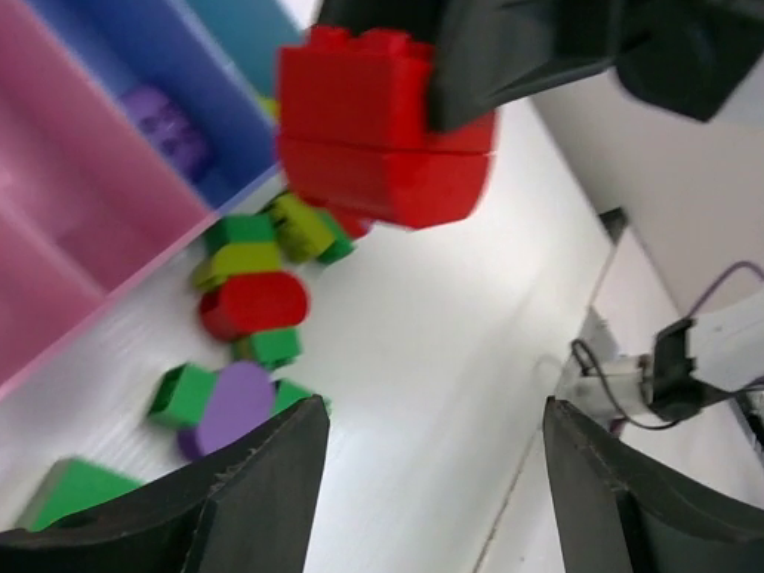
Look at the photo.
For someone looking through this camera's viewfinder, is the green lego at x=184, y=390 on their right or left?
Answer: left
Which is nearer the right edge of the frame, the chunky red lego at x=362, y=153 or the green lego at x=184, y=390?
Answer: the chunky red lego
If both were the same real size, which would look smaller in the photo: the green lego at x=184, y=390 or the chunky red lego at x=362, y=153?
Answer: the green lego
